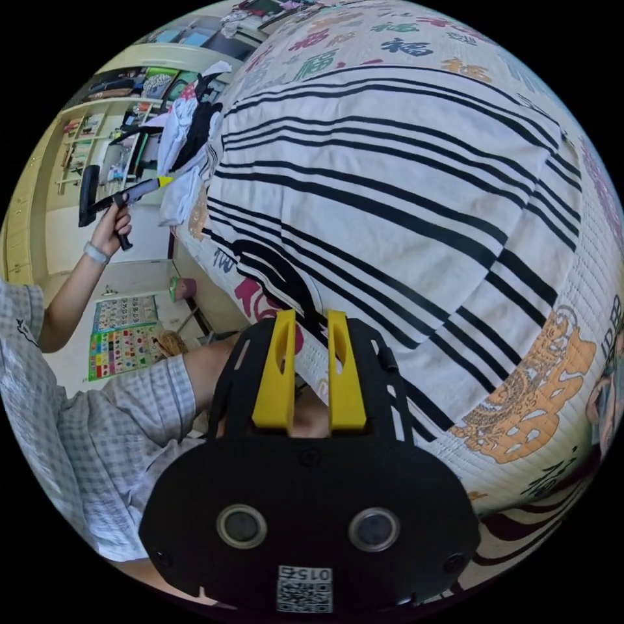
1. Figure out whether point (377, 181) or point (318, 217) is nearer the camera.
It's point (377, 181).
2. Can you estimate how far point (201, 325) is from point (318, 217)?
Somewhere around 1731 mm.
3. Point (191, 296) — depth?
1751 mm.
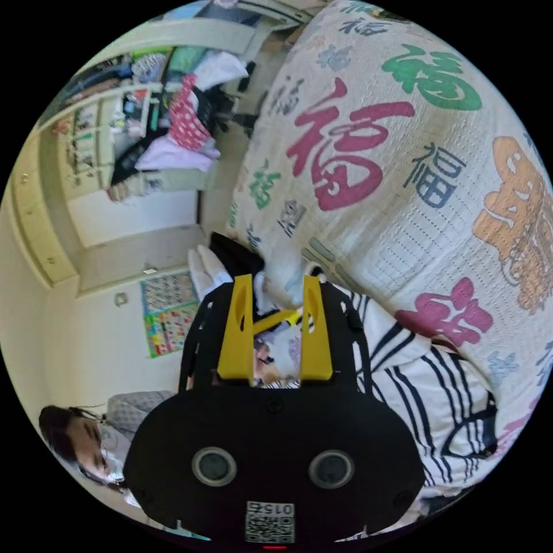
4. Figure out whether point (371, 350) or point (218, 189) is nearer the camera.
It's point (371, 350).
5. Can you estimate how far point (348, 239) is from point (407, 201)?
Somewhere around 87 mm.
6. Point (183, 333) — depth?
1545 mm.
